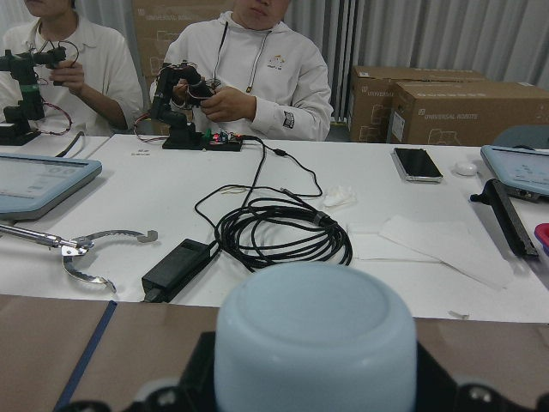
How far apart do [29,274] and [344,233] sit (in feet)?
1.64

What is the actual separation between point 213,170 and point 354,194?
1.068 ft

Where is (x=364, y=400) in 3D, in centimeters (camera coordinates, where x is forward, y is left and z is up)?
(10.2, -2.3, -5.0)

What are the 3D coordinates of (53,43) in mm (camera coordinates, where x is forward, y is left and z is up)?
(1352, 758, 554)

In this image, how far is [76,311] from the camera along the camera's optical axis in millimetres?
437

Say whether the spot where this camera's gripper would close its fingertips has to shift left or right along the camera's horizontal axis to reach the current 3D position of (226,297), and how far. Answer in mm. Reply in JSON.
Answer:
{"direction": "left", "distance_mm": 27}

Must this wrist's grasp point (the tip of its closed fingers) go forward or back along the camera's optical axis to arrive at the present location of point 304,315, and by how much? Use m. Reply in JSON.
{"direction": "back", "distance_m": 0.043}

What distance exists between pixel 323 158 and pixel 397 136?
1.82m

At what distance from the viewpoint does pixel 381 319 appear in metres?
0.12

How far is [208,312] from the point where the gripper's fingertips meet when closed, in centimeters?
29.8

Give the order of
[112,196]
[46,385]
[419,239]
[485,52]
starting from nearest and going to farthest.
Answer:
1. [46,385]
2. [419,239]
3. [112,196]
4. [485,52]

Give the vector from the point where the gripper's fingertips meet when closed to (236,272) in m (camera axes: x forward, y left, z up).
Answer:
(0.451, 0.073, -0.044)

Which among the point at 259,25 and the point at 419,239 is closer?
the point at 419,239

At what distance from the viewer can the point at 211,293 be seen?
1.876ft

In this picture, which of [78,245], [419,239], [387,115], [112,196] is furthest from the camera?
[387,115]

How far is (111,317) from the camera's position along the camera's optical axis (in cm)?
43.0

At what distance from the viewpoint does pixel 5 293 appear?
0.57 metres

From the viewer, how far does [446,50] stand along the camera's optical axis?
119.37 inches

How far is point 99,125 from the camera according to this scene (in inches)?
54.97

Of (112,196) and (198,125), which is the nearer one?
(112,196)

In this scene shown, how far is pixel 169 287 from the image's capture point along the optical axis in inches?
21.47

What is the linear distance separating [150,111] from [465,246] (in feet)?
2.57

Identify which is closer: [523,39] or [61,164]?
[61,164]

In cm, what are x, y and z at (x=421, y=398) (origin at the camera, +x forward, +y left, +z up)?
(12.4, -4.5, -6.0)

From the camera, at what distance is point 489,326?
42.6 cm

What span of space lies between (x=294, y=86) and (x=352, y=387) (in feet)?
4.09

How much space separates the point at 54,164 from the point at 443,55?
3003 millimetres
